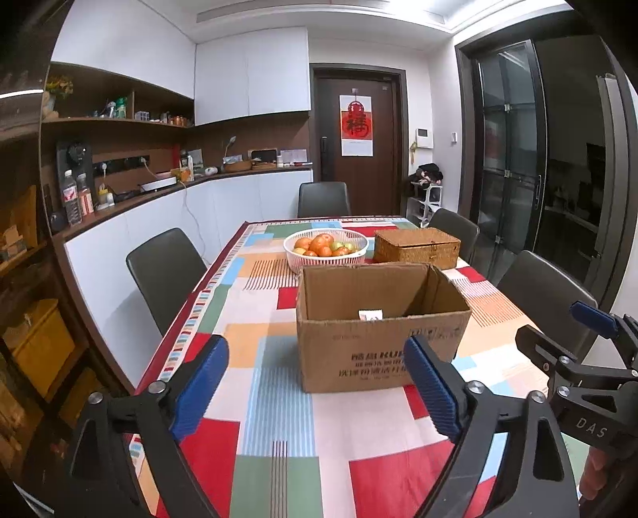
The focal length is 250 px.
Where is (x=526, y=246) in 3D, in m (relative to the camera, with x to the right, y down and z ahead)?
(1.382, -0.159, 1.161)

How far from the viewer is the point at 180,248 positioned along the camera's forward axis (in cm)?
92.5

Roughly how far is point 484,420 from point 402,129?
261.5 centimetres

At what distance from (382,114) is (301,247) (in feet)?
7.203

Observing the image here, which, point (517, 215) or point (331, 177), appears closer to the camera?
point (517, 215)

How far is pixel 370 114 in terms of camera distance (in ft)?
6.991

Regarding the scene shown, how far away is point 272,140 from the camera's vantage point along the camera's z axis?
2.049 meters

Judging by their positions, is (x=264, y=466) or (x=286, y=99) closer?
(x=264, y=466)

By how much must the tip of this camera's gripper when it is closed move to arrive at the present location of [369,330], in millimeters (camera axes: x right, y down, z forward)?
(63, 35, 150)

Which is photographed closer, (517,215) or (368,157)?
(517,215)

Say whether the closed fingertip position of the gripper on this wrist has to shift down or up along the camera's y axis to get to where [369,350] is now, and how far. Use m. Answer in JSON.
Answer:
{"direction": "down", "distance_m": 0.067}

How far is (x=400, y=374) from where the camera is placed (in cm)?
32.5

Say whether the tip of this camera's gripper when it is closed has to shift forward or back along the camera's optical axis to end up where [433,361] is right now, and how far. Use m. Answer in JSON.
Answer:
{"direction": "back", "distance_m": 0.044}

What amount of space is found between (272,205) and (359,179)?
3.324 ft

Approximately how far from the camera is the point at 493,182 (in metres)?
1.430

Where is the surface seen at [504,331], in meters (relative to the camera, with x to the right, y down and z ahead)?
(0.426, 0.137, 0.422)

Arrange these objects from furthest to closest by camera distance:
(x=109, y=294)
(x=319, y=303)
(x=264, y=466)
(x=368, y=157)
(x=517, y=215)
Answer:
1. (x=368, y=157)
2. (x=517, y=215)
3. (x=109, y=294)
4. (x=319, y=303)
5. (x=264, y=466)

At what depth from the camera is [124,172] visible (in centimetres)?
120.7

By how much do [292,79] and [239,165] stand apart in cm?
89.3

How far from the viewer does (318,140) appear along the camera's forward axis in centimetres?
219.4

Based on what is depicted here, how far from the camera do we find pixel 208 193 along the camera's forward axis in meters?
1.868

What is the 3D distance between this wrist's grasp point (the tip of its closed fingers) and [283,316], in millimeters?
414

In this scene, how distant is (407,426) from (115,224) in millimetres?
1211

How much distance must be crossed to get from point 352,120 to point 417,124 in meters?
0.678

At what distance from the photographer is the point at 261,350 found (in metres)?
0.438

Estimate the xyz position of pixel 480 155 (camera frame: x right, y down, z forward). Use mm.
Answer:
(1326, -929, 1490)

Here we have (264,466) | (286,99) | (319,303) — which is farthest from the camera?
(286,99)
